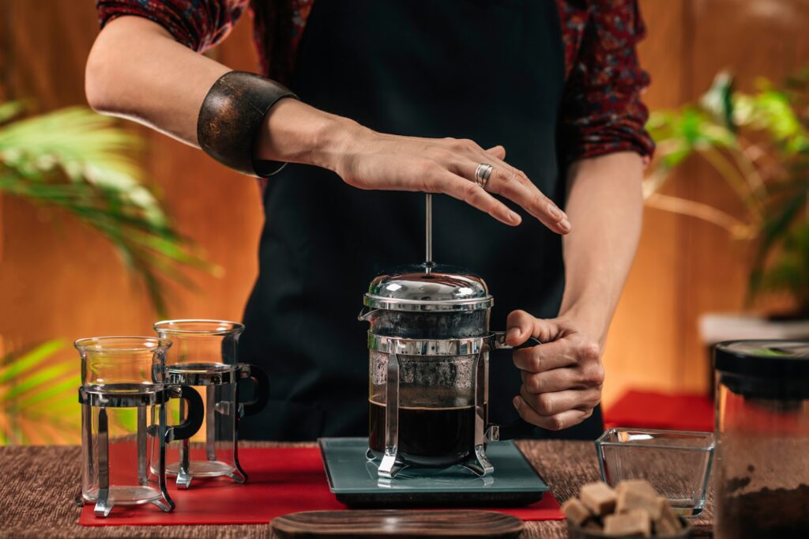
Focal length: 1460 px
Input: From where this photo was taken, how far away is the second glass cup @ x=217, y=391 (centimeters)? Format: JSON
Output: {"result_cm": 117.4}
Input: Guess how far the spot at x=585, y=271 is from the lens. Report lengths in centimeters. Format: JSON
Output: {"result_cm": 145.2}
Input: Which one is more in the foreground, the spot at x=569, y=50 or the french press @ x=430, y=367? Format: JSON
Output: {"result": "french press @ x=430, y=367"}
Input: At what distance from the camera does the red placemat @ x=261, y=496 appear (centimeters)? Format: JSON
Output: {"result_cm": 113.2}
